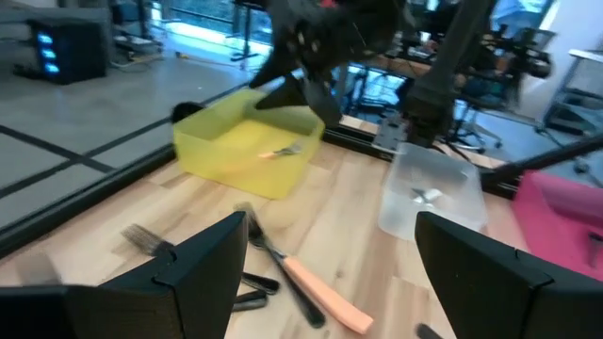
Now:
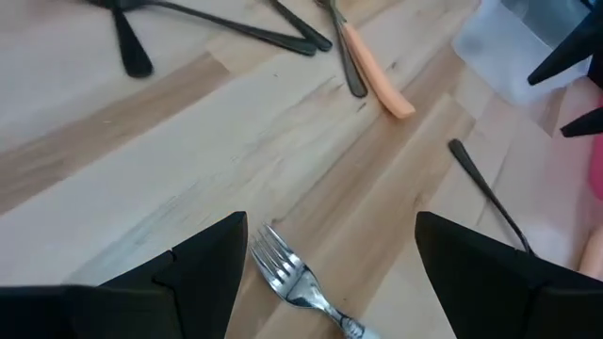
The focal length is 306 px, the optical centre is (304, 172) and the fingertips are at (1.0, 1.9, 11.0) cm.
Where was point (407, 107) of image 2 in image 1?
[366, 320]
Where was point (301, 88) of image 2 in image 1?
out of view
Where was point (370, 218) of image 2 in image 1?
out of view
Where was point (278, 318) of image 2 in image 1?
out of view
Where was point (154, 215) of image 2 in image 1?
out of view
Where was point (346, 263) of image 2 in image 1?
out of view
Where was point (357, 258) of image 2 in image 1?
out of view
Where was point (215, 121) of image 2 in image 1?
out of view
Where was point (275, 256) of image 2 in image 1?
out of view
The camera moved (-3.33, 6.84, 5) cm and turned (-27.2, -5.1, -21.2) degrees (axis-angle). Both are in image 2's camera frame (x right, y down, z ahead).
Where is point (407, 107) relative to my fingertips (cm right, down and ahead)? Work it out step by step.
Match in image 1: (366, 320)
Lens distortion: small
Without the rotation = (366, 320) rotated by (27.2, 5.1, 21.2) degrees = (359, 184)
Shift in y = 184 - 107 = 77 px
Pixels from centre = 184 - 172 = 12 px
Depth = (focal length * move down - pixels from centre * move ahead) / shift = (306 * 6.84 - 12 * 5) / 77 = (2093.04 - 60) / 77 = 2033.04 / 77 = 26.4 cm
Right of the camera = (x - centre x) * depth / focal length = (407 - 304) * 26.4 / 306 = 8.9 cm
Down from the camera = (y - centre y) * depth / focal length = (107 - 172) * 26.4 / 306 = -5.6 cm
From the fingertips = (right, down, depth) - fingertips = (8.9, -5.6, 26.4) - (1.0, 1.9, 11.0) = (7.9, -7.5, 15.4) cm
If I closed now, would that point be between the fingertips? no
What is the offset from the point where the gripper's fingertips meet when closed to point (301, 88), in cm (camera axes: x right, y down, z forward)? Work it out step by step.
Match in image 1: out of view, so can't triangulate
Depth ~ 24.8 cm
Right of the camera = (x - centre x) * depth / focal length = (301 - 304) * 24.8 / 306 = -0.2 cm
Down from the camera = (y - centre y) * depth / focal length = (88 - 172) * 24.8 / 306 = -6.8 cm
From the fingertips = (right, down, depth) - fingertips = (-0.2, -6.8, 24.8) - (1.0, 1.9, 11.0) = (-1.2, -8.7, 13.8) cm
If I closed now, would that point be between the fingertips? no
